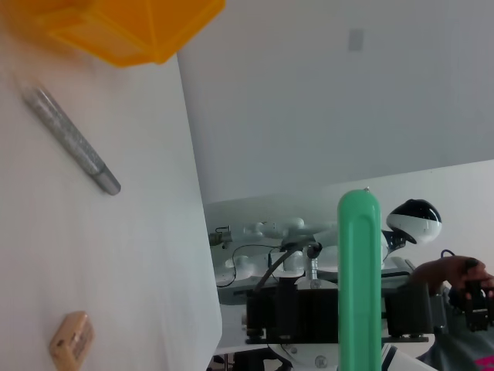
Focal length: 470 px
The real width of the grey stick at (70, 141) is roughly 0.015 meters.
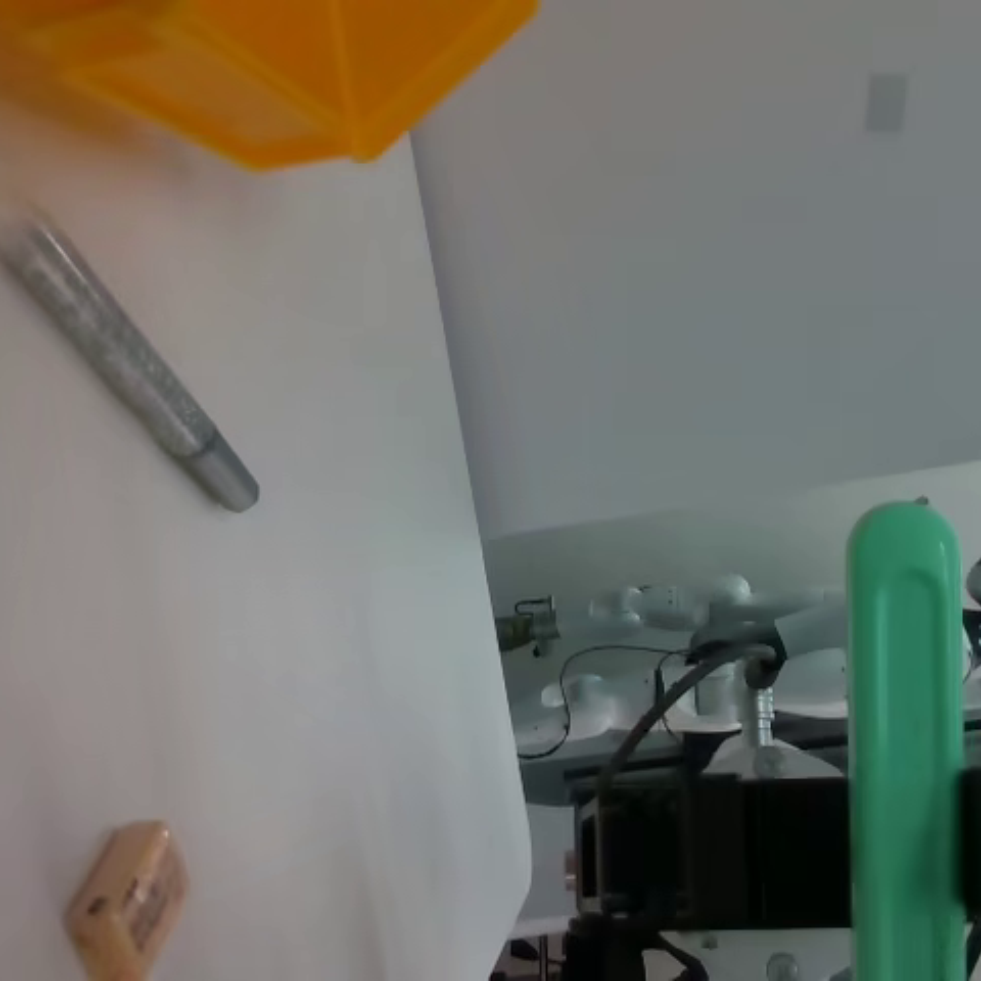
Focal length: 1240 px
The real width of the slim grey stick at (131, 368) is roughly 0.016 meters.
